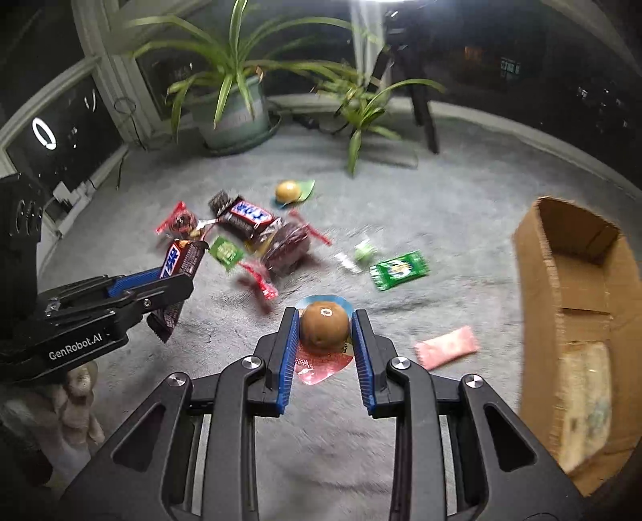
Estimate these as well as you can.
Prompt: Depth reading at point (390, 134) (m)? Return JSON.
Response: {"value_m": 0.275}

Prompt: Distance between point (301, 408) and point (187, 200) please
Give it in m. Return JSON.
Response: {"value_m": 0.313}

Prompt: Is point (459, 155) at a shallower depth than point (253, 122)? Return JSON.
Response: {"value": true}

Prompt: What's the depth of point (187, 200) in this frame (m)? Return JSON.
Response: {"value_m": 0.321}

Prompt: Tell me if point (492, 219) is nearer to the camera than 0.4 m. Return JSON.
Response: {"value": true}

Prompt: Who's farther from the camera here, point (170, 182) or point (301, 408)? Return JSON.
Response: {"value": "point (170, 182)"}

